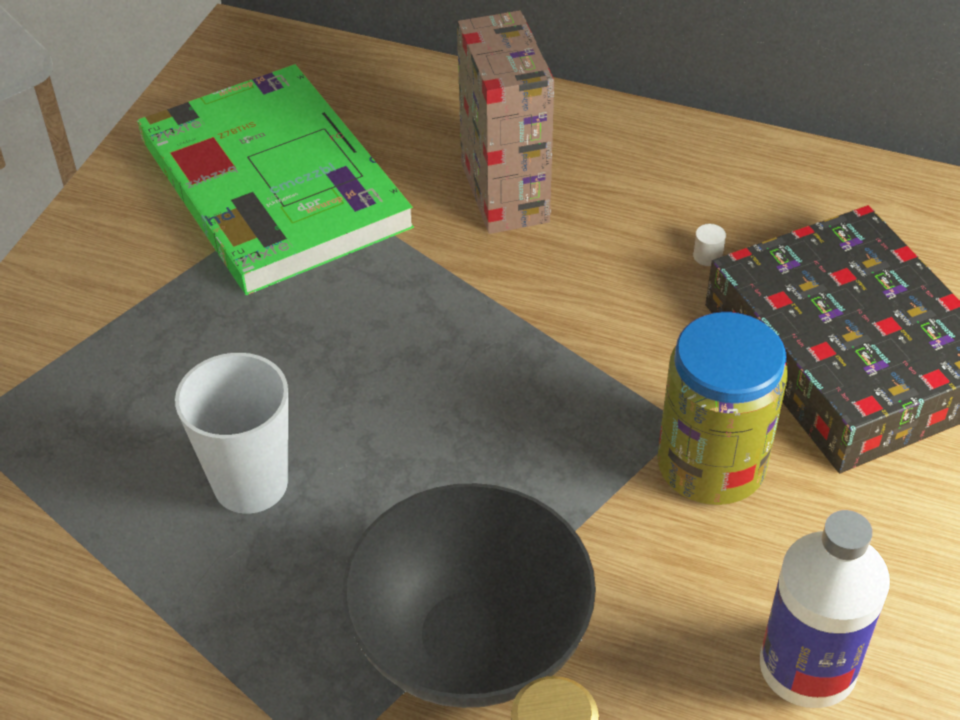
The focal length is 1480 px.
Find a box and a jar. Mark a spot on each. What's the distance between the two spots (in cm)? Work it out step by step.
Box: at (852, 333), depth ≈ 120.2 cm
Jar: at (721, 408), depth ≈ 106.9 cm
Difference in the image plane ≈ 14.0 cm
Depth difference = 120.2 − 106.9 = 13.3 cm
Distance = √(difference in the image plane² + depth difference²) = √(14.0² + 13.3²) = 19.3 cm
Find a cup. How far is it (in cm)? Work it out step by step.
Location: (232, 409)
Edges: (231, 353), (231, 510)
Apparent span = 510 − 353 = 157 px
Real span ≈ 12.5 cm
Distance from the camera = focal length × real span ÷ apparent span = 1480 × 12.5 ÷ 157 = 117.8 cm
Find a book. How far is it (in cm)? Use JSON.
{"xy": [274, 177], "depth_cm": 138.5}
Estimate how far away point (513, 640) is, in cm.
107.6
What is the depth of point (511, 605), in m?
1.096
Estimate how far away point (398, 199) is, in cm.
136.3
